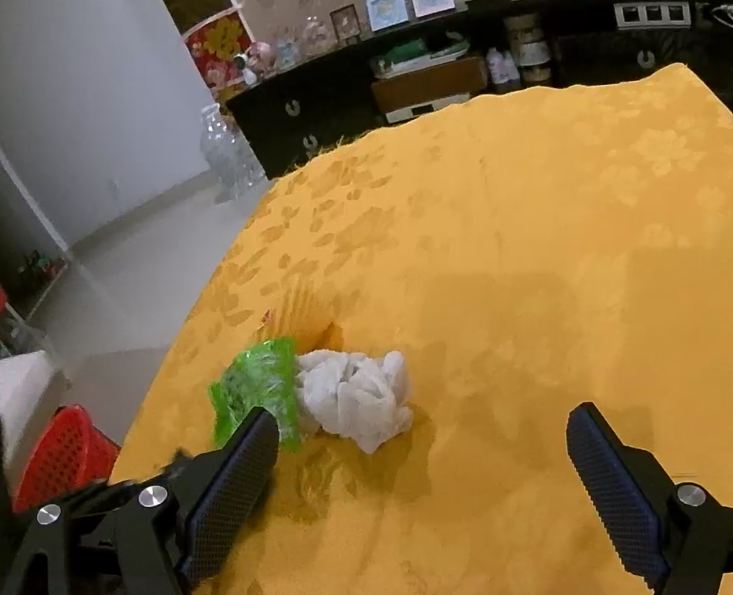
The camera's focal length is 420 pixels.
| the surface at (x=418, y=509)–the surface at (x=183, y=250) distance | 1743 mm. |
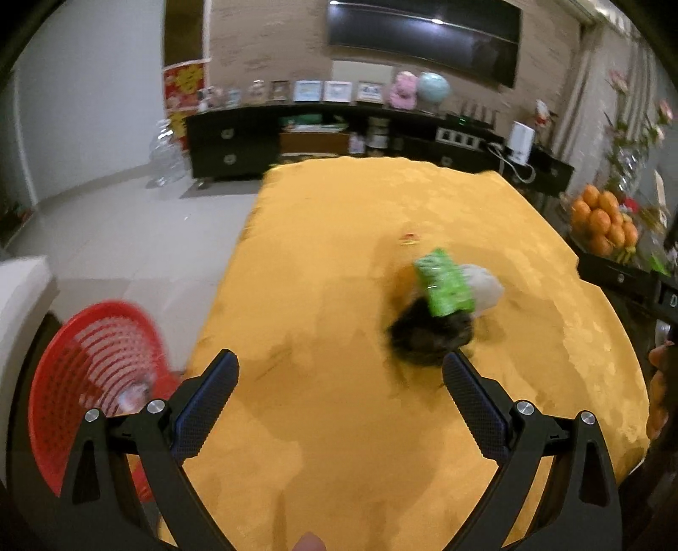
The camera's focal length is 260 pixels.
| the surface at (x=161, y=187)–the surface at (x=445, y=280) distance | 1779 mm. |
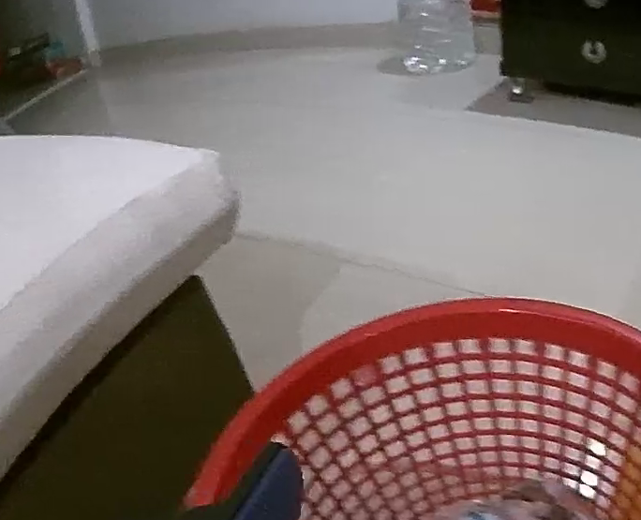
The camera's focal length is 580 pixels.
| the surface at (x=119, y=19)–the surface at (x=569, y=69) distance | 2686 mm. |
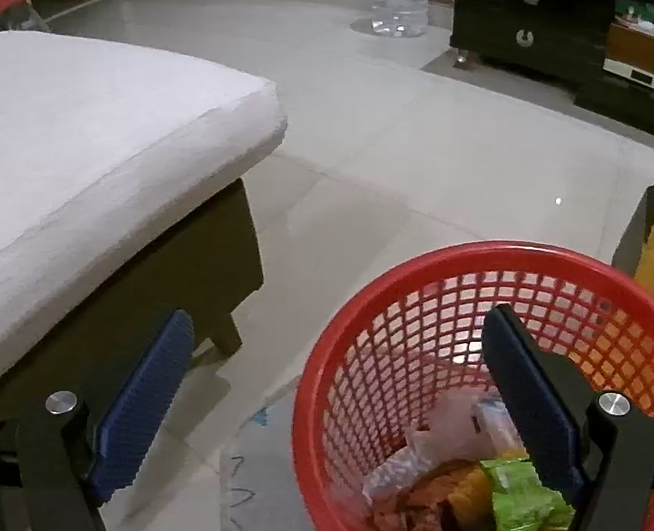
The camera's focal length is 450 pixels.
| the surface at (x=194, y=381)–the surface at (x=214, y=226) distance | 306 mm. |
